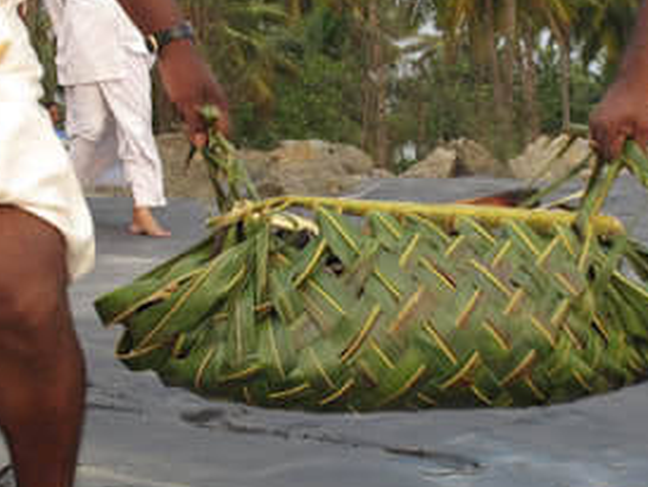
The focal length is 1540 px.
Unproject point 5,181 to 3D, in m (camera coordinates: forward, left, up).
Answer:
(2.23, 0.46, 0.09)

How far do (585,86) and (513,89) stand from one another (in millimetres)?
7767

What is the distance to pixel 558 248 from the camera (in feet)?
8.53

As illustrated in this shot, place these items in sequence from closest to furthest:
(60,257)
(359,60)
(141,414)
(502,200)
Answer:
1. (60,257)
2. (502,200)
3. (141,414)
4. (359,60)

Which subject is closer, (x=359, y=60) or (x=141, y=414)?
(x=141, y=414)

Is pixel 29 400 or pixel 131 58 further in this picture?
pixel 131 58

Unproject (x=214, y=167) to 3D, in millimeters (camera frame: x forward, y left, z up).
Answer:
(2694, 190, 132)

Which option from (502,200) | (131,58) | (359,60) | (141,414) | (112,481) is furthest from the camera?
(359,60)

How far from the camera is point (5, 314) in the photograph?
2211 millimetres

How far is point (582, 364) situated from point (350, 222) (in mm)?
466

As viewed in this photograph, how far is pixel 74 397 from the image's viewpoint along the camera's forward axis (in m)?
2.32

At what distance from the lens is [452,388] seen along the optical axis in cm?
254

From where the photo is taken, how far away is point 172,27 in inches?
103

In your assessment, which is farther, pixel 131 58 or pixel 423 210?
pixel 131 58

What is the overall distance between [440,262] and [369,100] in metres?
36.4

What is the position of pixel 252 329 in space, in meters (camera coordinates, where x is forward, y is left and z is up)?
(2.56, 0.12, -0.14)

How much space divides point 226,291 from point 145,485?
0.98m

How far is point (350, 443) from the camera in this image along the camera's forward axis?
149 inches

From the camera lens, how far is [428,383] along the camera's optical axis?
2.53 m

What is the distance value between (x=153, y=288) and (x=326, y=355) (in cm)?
33

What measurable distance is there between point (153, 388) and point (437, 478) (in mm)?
1259

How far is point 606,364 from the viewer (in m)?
2.57

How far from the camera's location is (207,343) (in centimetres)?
261
